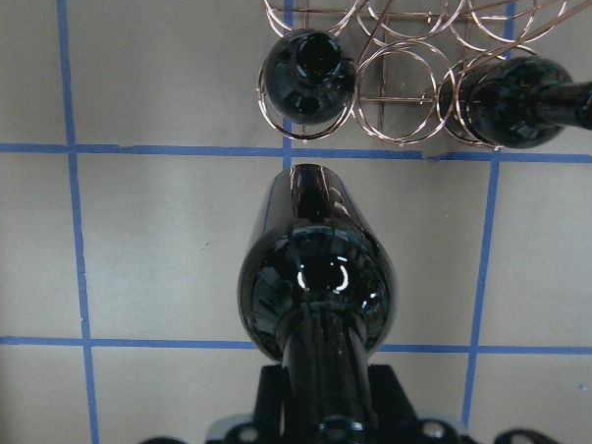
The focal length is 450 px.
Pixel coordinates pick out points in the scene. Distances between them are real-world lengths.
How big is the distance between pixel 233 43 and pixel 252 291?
14.84 inches

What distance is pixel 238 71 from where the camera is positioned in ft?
1.628

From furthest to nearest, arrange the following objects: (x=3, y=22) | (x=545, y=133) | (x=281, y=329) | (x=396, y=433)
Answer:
1. (x=3, y=22)
2. (x=545, y=133)
3. (x=281, y=329)
4. (x=396, y=433)

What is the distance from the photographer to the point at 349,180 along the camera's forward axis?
1.712ft

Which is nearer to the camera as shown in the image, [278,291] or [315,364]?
[315,364]

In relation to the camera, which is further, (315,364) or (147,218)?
(147,218)

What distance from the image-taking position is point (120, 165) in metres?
0.518

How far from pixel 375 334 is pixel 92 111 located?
446 mm

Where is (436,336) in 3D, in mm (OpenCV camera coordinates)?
(174, 142, 563)

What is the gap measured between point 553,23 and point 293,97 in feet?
1.098

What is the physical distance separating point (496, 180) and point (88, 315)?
0.513 metres

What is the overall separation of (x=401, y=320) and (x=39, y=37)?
52.3 cm

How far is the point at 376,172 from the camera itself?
20.46 inches

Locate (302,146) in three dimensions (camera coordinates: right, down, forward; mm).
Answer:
(8, -85, 514)

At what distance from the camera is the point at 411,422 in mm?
117

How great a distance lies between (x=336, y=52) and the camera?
250mm

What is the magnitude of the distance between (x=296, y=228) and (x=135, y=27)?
402mm

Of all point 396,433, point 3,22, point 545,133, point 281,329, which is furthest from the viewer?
point 3,22

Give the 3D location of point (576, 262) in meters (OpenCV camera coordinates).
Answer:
(0.337, 0.049, 0.543)

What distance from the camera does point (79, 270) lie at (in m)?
0.546

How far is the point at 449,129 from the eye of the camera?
46.5 centimetres

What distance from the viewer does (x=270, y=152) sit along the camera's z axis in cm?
51.5

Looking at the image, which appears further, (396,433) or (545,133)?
(545,133)
